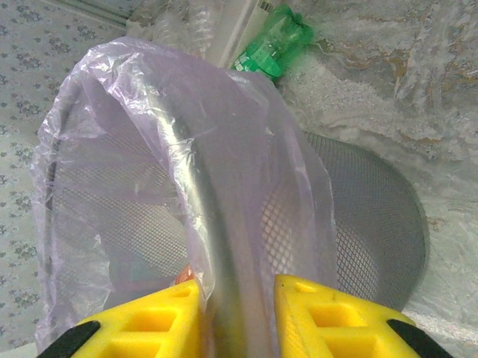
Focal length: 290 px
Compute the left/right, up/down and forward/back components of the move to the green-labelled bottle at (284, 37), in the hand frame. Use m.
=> right 0.056 m, up 0.078 m and forward 0.328 m
